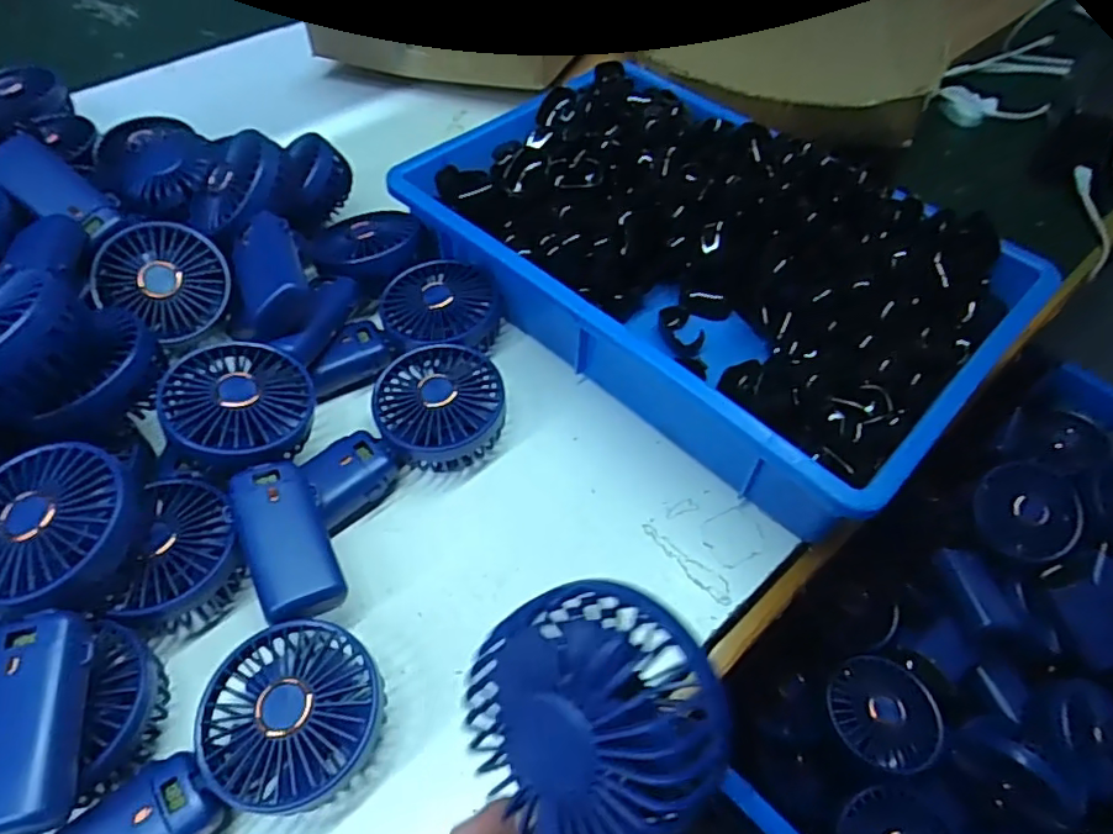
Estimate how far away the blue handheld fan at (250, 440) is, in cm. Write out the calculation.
Edges: (226, 343), (273, 624)
Physical size ≈ 16.5 cm
Size in pixels = √((273 − 226)² + (624 − 343)²) = 285 px
Focal length ≈ 690 px
Depth = focal length × physical size / size in pixels = 690 × 16.5 / 285 = 39.9 cm
